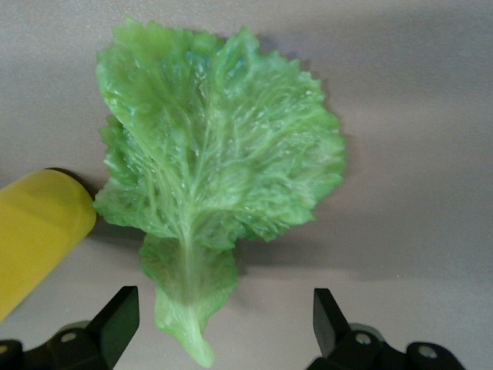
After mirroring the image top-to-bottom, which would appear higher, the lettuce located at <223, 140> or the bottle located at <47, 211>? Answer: the bottle
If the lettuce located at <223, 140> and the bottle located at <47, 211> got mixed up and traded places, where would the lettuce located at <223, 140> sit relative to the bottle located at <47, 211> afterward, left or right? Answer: left
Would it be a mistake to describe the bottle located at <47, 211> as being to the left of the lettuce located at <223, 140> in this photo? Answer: no
